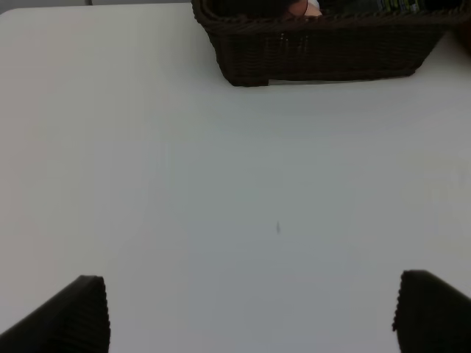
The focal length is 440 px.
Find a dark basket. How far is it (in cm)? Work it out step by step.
Position in the image: (331, 47)
Opposite edges: (211, 43), (436, 43)
Size in the image = 436 - 211 = 225 px
Physical size ≈ 23.1 cm
Distance = focal length × physical size / size in the image = 440 × 23.1 / 225 = 45.2 cm
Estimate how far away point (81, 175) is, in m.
0.437
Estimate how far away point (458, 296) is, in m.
0.102
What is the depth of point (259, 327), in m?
0.348
